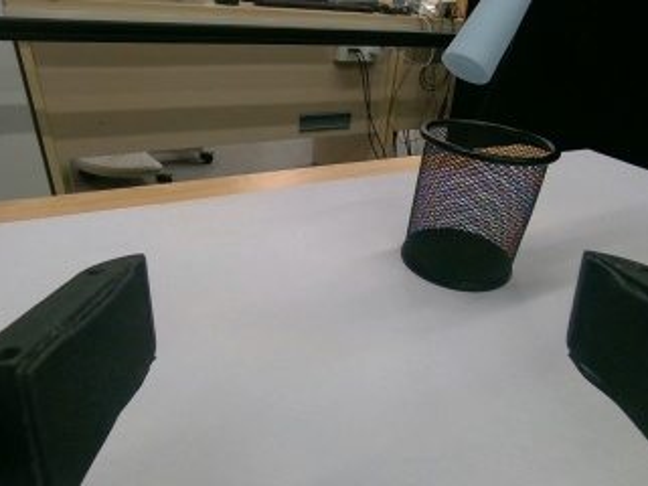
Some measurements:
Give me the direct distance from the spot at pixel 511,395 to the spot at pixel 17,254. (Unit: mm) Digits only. 328
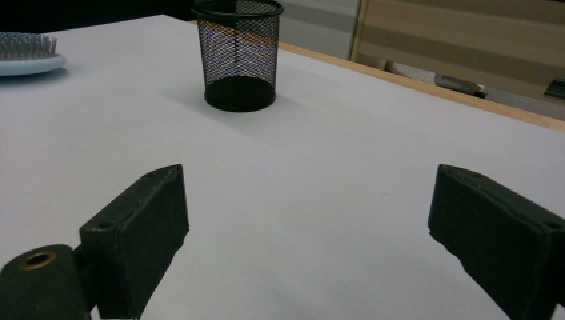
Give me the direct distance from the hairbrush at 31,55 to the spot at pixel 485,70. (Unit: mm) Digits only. 1451
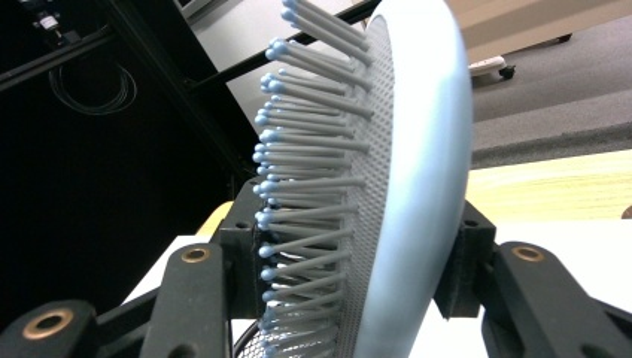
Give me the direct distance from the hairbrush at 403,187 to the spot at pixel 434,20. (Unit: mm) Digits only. 34
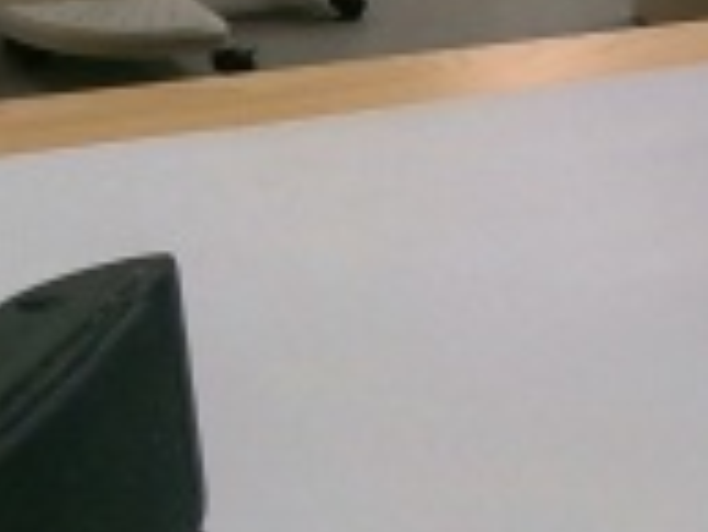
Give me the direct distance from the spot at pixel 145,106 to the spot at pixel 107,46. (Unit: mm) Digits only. 1520
